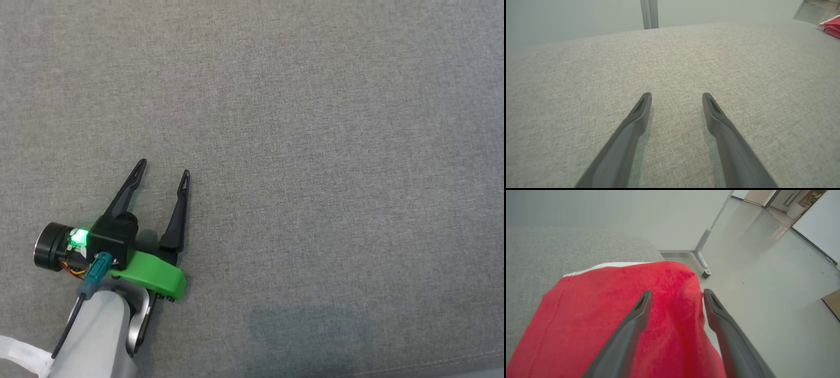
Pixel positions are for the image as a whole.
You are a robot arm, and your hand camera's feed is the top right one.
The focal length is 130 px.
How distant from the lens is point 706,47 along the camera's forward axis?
0.647 ft

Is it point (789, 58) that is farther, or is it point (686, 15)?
point (686, 15)

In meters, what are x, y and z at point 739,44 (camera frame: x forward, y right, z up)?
(0.208, 0.110, 0.075)

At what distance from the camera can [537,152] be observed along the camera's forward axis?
0.276ft

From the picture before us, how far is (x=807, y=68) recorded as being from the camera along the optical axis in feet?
0.542

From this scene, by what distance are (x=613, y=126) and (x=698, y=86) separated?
0.087 metres

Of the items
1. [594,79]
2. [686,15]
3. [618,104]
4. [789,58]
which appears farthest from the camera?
[686,15]

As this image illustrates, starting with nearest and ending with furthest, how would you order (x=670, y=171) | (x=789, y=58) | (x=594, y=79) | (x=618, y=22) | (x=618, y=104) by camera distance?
(x=670, y=171) → (x=618, y=104) → (x=594, y=79) → (x=789, y=58) → (x=618, y=22)

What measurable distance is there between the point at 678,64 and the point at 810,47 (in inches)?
10.13

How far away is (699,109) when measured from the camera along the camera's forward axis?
0.371ft

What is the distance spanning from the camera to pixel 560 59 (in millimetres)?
171

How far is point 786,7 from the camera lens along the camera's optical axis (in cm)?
76.3

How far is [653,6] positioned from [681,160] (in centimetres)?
59.7

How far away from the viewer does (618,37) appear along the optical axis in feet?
0.767

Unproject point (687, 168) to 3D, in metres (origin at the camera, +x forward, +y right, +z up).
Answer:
(0.082, 0.010, -0.051)

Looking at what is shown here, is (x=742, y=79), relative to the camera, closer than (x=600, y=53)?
Yes

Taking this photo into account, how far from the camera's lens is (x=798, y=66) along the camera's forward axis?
16.7 cm

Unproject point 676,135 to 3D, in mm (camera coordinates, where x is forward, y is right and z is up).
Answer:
(96, 3, -35)

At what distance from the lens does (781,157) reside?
0.088m

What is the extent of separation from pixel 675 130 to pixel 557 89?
12.8 cm

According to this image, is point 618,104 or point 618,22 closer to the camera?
point 618,104

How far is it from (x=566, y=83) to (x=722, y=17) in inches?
29.37

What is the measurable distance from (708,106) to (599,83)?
114mm
